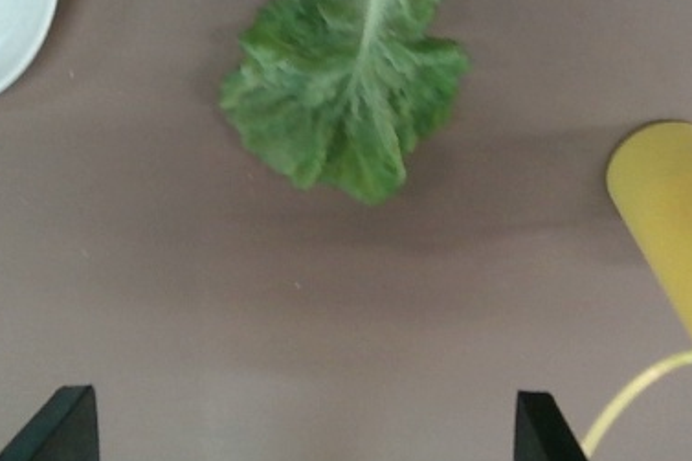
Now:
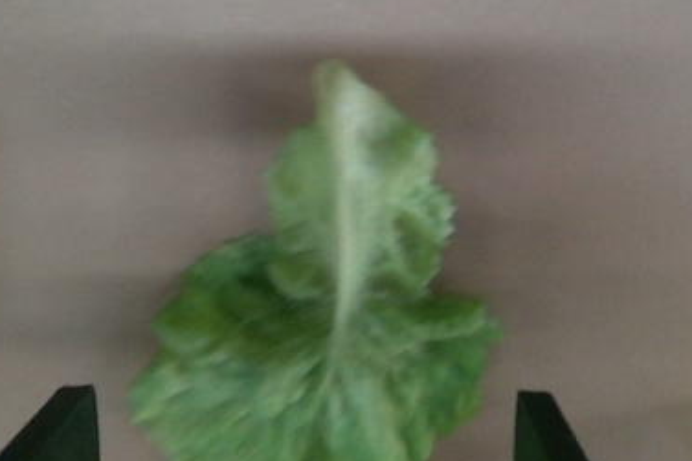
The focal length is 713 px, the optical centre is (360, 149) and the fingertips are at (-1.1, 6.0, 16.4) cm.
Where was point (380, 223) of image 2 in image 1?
out of view
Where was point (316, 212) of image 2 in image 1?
out of view
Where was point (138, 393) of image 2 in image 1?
[224, 86]
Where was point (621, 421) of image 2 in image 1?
[541, 138]
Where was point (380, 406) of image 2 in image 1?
[384, 110]
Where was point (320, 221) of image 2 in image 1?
out of view
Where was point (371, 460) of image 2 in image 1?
[375, 141]
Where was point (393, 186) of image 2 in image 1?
out of view
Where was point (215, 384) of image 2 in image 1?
[277, 85]
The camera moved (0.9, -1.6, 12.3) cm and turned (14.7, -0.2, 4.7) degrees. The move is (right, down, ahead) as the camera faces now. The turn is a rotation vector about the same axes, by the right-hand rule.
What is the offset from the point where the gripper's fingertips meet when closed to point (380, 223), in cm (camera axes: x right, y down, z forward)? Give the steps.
Same point in image 1: out of view, so can't triangulate
Depth by eye ~ 23.4 cm
Right of the camera = (x - centre x) * depth / focal length = (380 - 360) * 23.4 / 713 = 0.7 cm
Down from the camera = (y - centre y) * depth / focal length = (223 - 149) * 23.4 / 713 = 2.4 cm
Offset = (right, down, depth) - fingertips = (0.7, 2.4, 23.4) - (-1.1, 6.0, 16.4) = (1.8, -3.6, 7.0) cm
Would closing now pinch that exact spot? no
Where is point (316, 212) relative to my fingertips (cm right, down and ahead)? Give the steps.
Same point in image 1: out of view, so can't triangulate
Depth by eye ~ 23.7 cm
Right of the camera = (x - centre x) * depth / focal length = (316 - 360) * 23.7 / 713 = -1.5 cm
Down from the camera = (y - centre y) * depth / focal length = (212 - 149) * 23.7 / 713 = 2.1 cm
Offset = (right, down, depth) - fingertips = (-1.5, 2.1, 23.7) - (-1.1, 6.0, 16.4) = (-0.4, -3.9, 7.3) cm
Would closing now pinch that exact spot? no
